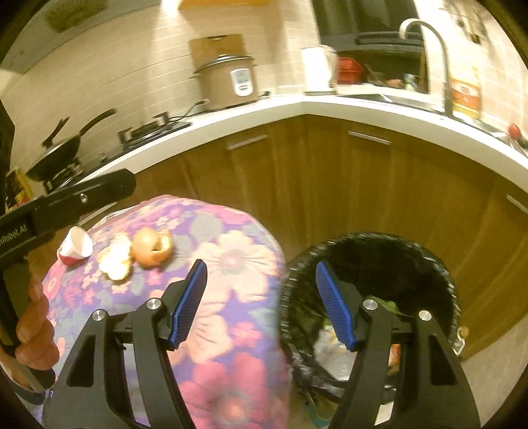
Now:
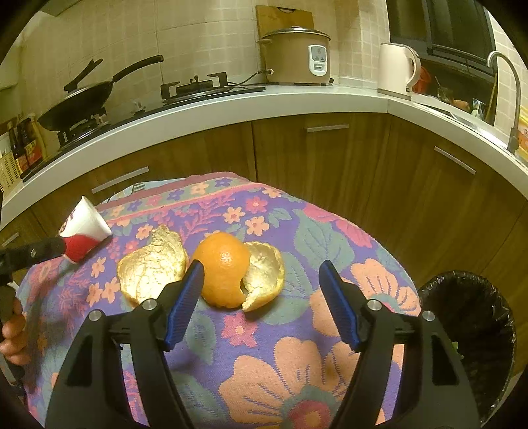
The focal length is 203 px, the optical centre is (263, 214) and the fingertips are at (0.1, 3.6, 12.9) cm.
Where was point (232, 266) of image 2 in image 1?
[147, 242]
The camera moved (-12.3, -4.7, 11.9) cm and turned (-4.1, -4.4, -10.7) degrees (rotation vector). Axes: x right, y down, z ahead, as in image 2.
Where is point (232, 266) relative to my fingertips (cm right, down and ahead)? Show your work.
In image 1: (147, 242)
Lens distortion: too large to triangulate
Estimated depth ≈ 14.4 cm
Right of the camera ≈ -2.3 cm
Down from the camera ≈ 3.8 cm
Offset = (right, down, depth) - fingertips = (-2.3, 3.8, 14.4) - (0.1, 3.6, 12.9) = (-2.4, 0.2, 1.5) cm
Would closing now pinch that exact spot? maybe
